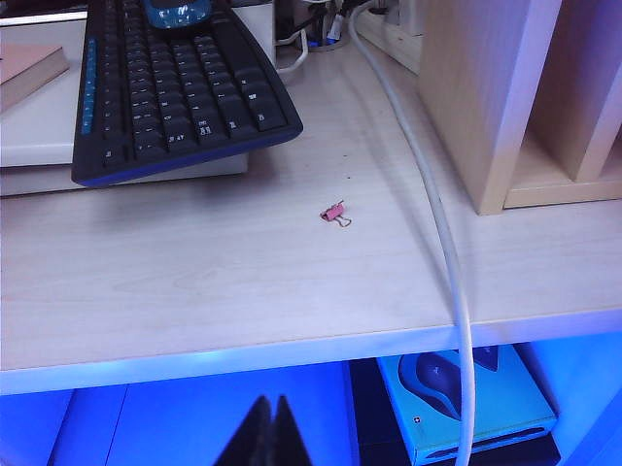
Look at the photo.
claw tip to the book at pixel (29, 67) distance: 42 centimetres
